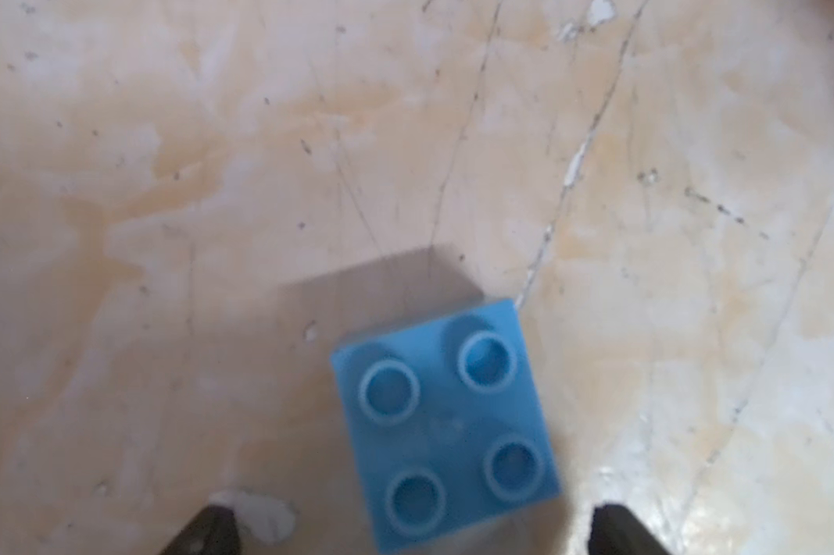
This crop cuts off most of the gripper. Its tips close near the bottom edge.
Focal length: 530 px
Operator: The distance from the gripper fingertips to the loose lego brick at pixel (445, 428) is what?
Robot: 2.5 centimetres
